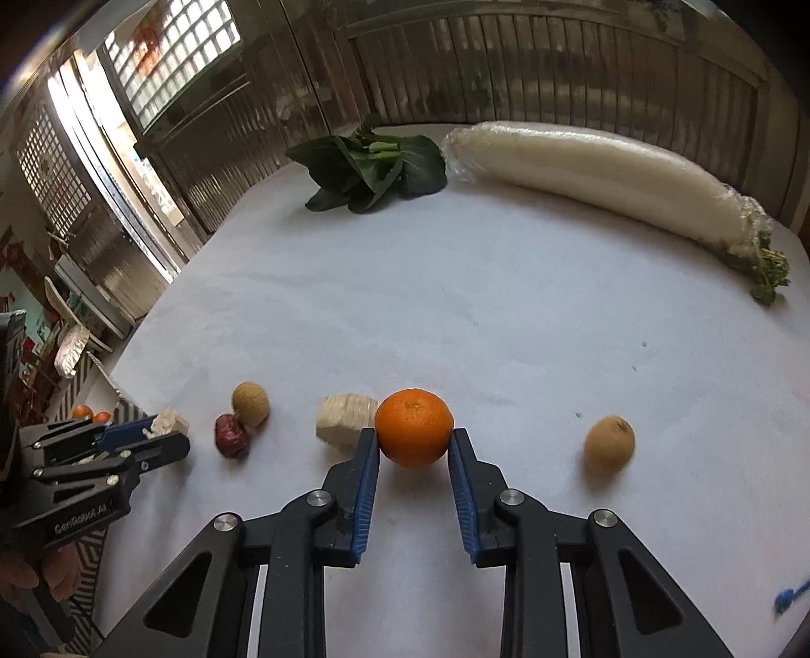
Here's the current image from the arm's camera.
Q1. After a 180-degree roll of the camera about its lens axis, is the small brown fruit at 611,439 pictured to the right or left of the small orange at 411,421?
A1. Left.

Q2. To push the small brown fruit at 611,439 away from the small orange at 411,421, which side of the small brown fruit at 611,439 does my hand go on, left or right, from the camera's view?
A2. Left.

